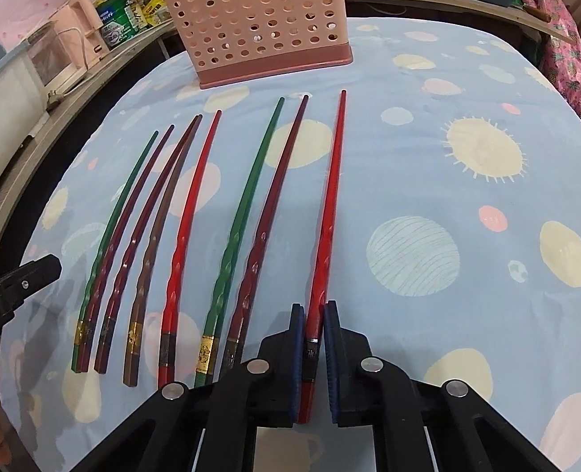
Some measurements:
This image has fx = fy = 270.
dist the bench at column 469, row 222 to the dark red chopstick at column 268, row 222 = 116 mm.
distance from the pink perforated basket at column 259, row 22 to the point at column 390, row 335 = 292 mm.
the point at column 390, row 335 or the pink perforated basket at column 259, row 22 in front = The point at column 390, row 335.
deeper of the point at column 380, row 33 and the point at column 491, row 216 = The point at column 380, row 33.
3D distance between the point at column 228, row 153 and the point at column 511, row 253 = 204 mm.
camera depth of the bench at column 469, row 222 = 131 mm.
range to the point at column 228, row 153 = 205 mm.
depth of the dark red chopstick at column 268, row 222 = 161 mm.
